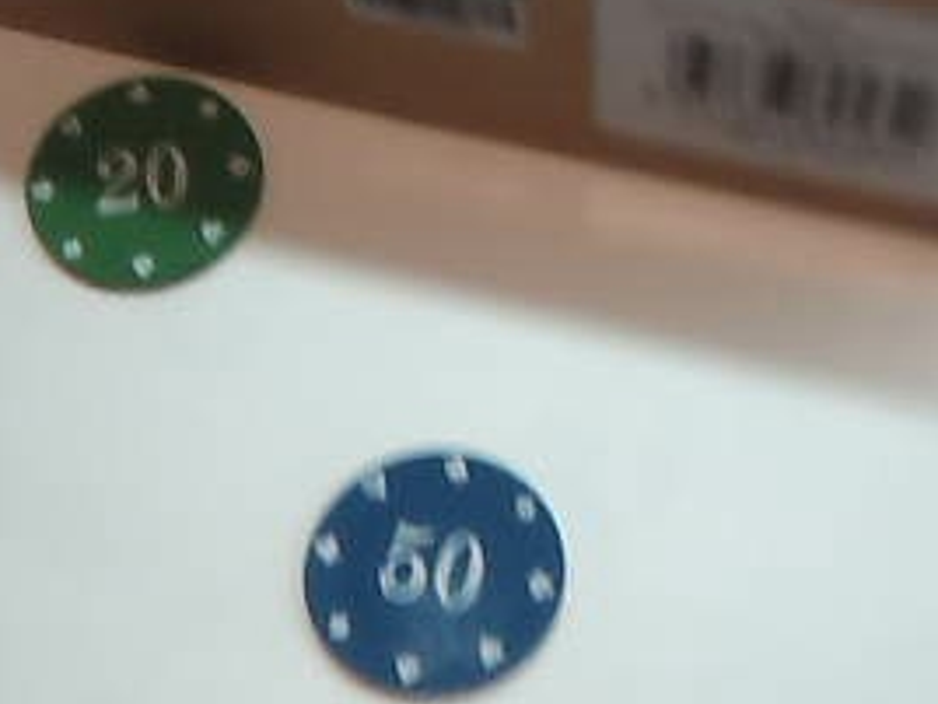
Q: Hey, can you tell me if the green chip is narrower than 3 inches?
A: yes
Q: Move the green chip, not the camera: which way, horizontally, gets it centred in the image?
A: right
